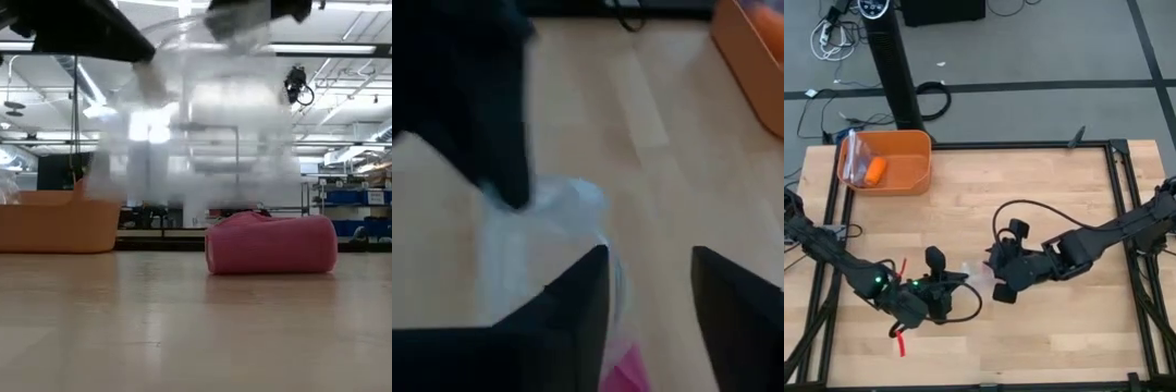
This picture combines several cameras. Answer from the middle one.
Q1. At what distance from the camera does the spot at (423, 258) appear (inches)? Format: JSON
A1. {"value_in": 12.0}

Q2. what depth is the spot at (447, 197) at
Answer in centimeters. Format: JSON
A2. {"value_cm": 33.7}

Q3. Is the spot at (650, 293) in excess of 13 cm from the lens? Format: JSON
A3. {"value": true}

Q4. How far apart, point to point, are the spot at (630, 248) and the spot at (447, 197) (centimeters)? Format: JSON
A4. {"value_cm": 17.6}

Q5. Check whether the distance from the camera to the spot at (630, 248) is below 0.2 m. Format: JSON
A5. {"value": false}

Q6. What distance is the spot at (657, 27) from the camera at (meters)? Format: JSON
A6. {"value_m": 0.506}

